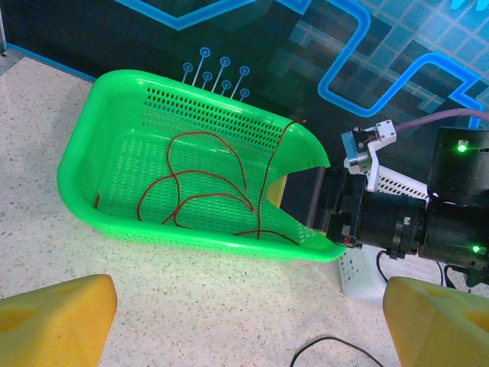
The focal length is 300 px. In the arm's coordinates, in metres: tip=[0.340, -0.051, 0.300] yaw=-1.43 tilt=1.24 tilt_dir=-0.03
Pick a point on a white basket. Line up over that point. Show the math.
White basket: at (362, 282)
Spot straight below the gripper: below the image
Error right in the image ≈ 0.280 m
Error up in the image ≈ 0.139 m
Image right, in the arm's axes = (cos(yaw), sin(yaw)) = (cos(-1.43), sin(-1.43)) = (0.140, -0.990)
Image up, in the arm's axes = (-sin(yaw), cos(yaw)) = (0.990, 0.140)
Move = error right × image right + error up × image up = 0.280 × (0.140, -0.990) + 0.139 × (0.990, 0.140) = (0.177, -0.258) m
Target = tip + move = (0.340, -0.051) + (0.177, -0.258) = (0.517, -0.309) m
Length of the move = √(0.177² + (-0.258)²) = 0.313 m
Already lined up (within 0.02 m)? 0.313 ≥ 0.02, so no
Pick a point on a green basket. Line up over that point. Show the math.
Green basket: at (134, 111)
Spot straight below the gripper: below the image
Error right in the image ≈ -0.084 m
Error up in the image ≈ 0.351 m
Image right, in the arm's axes = (cos(yaw), sin(yaw)) = (cos(-1.43), sin(-1.43)) = (0.140, -0.990)
Image up, in the arm's axes = (-sin(yaw), cos(yaw)) = (0.990, 0.140)
Move = error right × image right + error up × image up = -0.084 × (0.140, -0.990) + 0.351 × (0.990, 0.140) = (0.336, 0.132) m
Target = tip + move = (0.340, -0.051) + (0.336, 0.132) = (0.676, 0.081) m
Length of the move = √(0.336² + 0.132²) = 0.361 m
Already lined up (within 0.02 m)? 0.361 ≥ 0.02, so no
